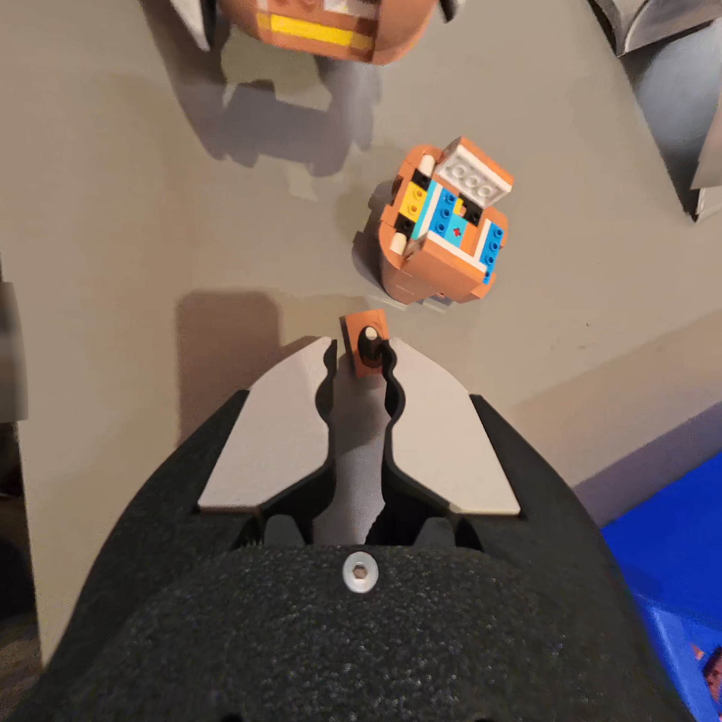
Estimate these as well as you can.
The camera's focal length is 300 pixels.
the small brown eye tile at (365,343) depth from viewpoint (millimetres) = 151
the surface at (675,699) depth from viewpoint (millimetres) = 42
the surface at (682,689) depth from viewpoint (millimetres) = 130
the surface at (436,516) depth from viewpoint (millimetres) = 66
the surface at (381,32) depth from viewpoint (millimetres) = 86
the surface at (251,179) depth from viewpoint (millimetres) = 161
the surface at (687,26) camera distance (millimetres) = 231
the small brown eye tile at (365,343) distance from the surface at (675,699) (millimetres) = 129
